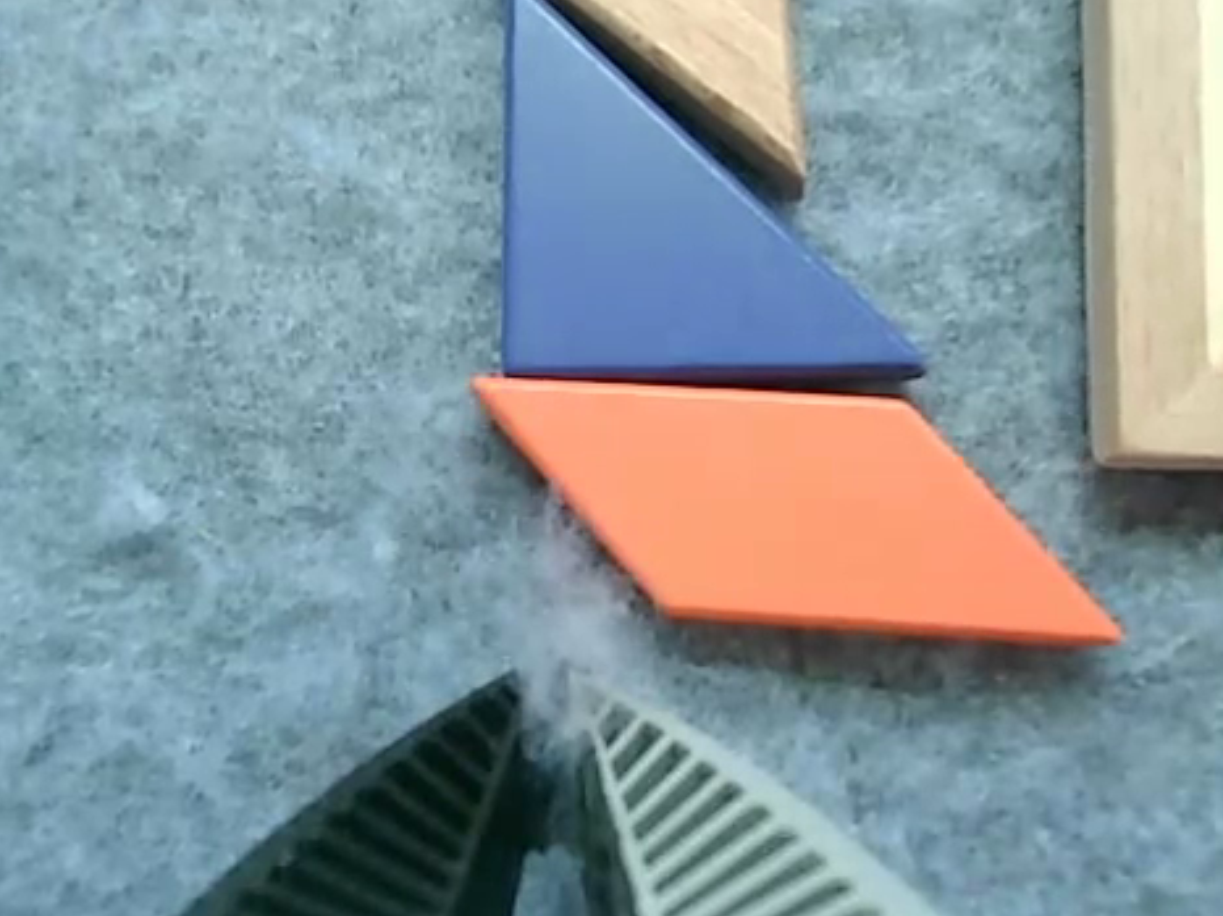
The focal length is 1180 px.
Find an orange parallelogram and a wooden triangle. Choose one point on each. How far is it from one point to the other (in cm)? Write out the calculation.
Orange parallelogram: pixel (799, 515), depth ~ 12.5 cm
Wooden triangle: pixel (683, 3), depth ~ 13.3 cm
Offset in the image plane ~ 5.8 cm
Depth offset = 13.3 - 12.5 = 0.8 cm
Distance = sqrt(offset in the image plane**2 + depth offset**2) = sqrt(5.8**2 + 0.8**2) = 5.9 cm
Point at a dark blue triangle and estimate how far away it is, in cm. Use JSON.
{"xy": [644, 248], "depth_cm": 13.0}
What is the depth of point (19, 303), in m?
0.143
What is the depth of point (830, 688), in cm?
13.2
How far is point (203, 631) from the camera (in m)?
0.137
